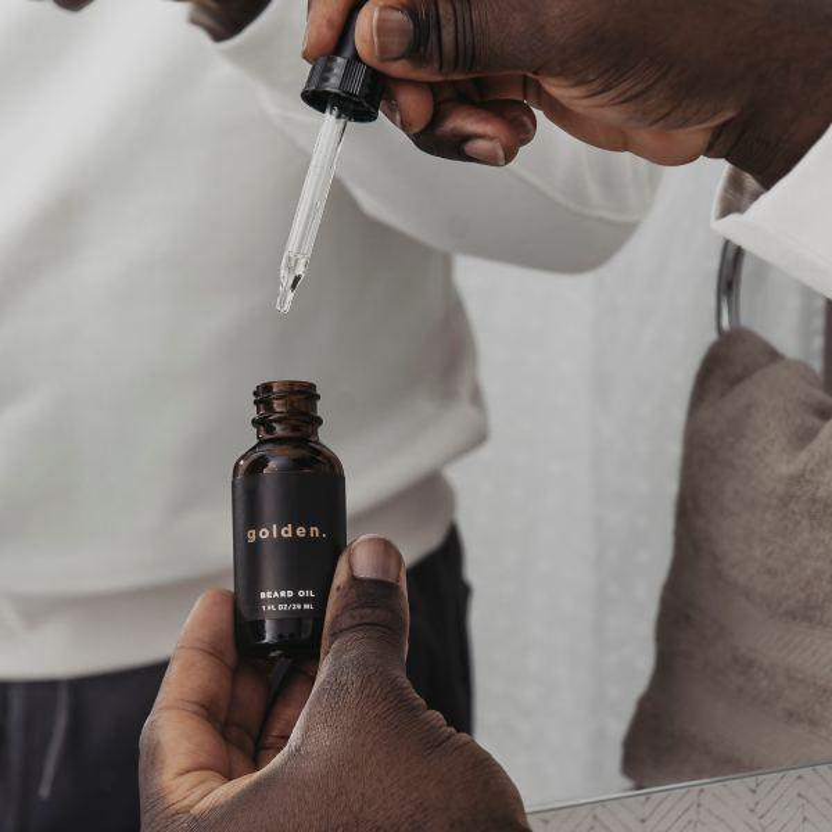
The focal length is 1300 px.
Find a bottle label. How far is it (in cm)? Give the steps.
Pixel: (286, 542)
Edges: (273, 617), (298, 473)
Apparent size = sqrt((298 - 273)^2 + (617 - 473)^2) = 146 px
Actual size ≈ 4.2 cm
Distance from the camera = focal length * actual size / apparent size = 1300 * 4.2 / 146 = 37.4 cm
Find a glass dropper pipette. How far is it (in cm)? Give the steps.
Pixel: (311, 201)
Edges: (283, 312), (341, 101)
Apparent size = sqrt((341 - 283)^2 + (312 - 101)^2) = 219 px
Actual size ≈ 6.1 cm
Distance from the camera = focal length * actual size / apparent size = 1300 * 6.1 / 219 = 36.2 cm
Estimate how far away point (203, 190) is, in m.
0.494
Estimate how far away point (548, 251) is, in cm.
51.7
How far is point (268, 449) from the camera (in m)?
0.383
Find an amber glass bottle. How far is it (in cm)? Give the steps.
Pixel: (284, 526)
Edges: (276, 656), (293, 382)
Apparent size = sqrt((293 - 276)^2 + (656 - 382)^2) = 275 px
Actual size ≈ 7.9 cm
Distance from the camera = focal length * actual size / apparent size = 1300 * 7.9 / 275 = 37.3 cm
